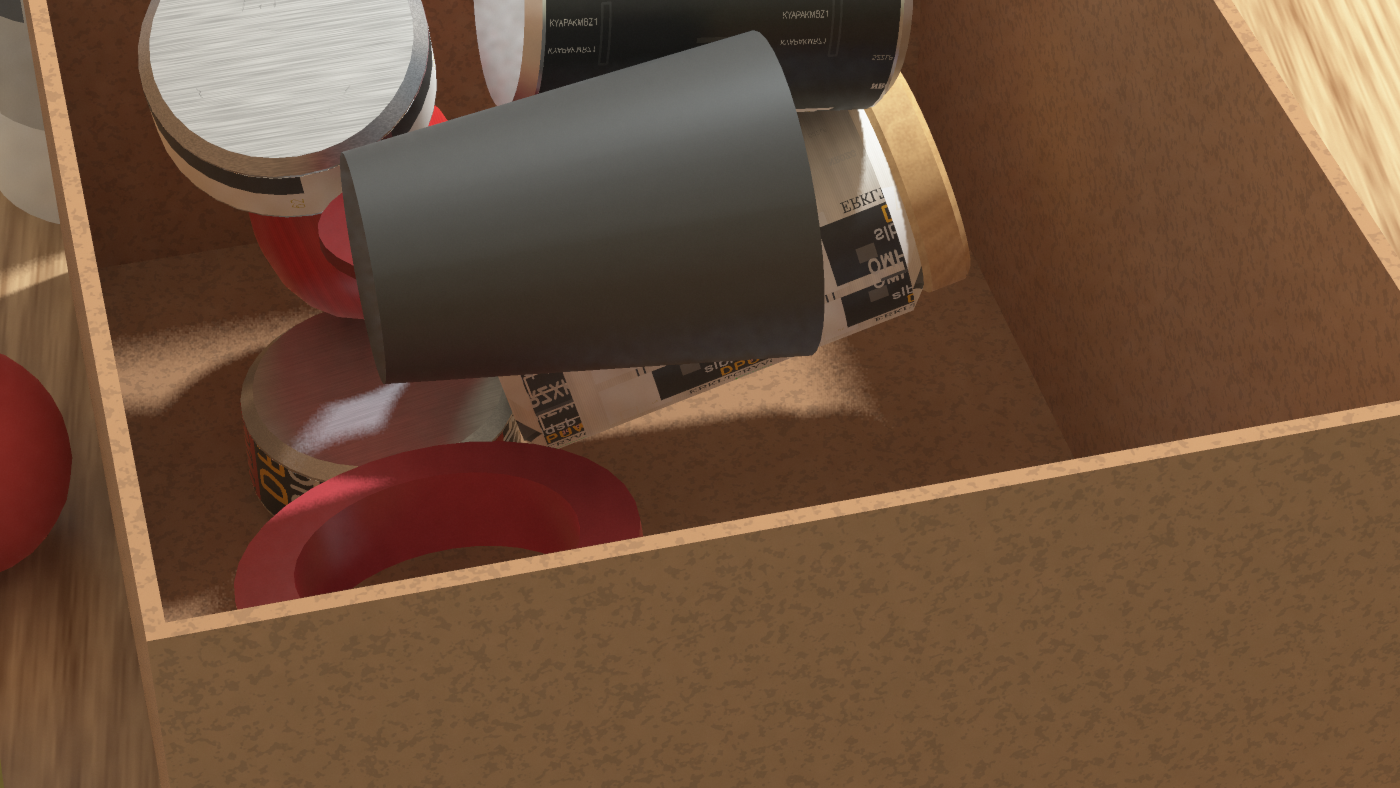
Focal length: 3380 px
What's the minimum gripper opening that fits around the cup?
roughly 7.3 centimetres
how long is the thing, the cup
roughly 12.0 centimetres
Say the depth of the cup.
roughly 83.8 centimetres
